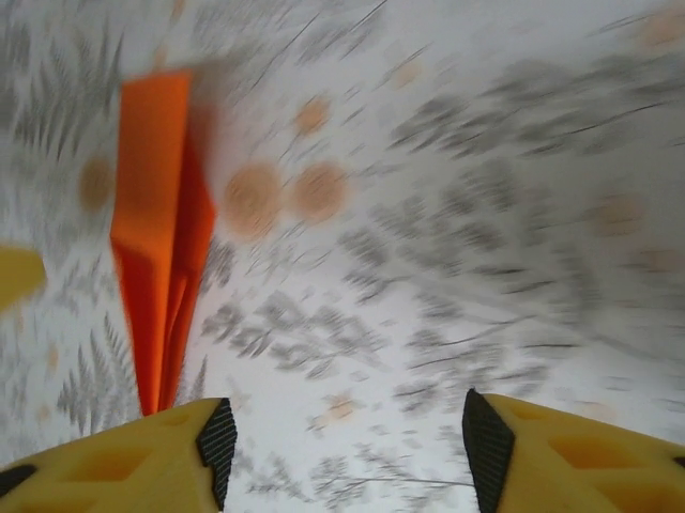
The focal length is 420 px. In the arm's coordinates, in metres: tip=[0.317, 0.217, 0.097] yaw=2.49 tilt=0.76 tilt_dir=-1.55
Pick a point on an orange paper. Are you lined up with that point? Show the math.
Orange paper: pixel (163, 223)
Where the gripper would land if lowered straight down: (453, 369)
Error right in the picture ≈ -0.141 m
Error up in the picture ≈ 0.070 m
Picture right, in the arm's axes = (cos(yaw), sin(yaw)) = (cos(2.49), sin(2.49)) = (-0.795, 0.606)
Picture up, in the arm's axes = (-sin(yaw), cos(yaw)) = (-0.606, -0.795)
Move = error right × picture right + error up × picture up = -0.141 × (-0.795, 0.606) + 0.070 × (-0.606, -0.795) = (0.070, -0.141) m
New position = tip + move = (0.317, 0.217) + (0.070, -0.141) = (0.387, 0.076) m
Length of the move = √(0.070² + (-0.141)²) = 0.157 m
Lined up (within 0.02 m)? 0.157 ≥ 0.02, so no
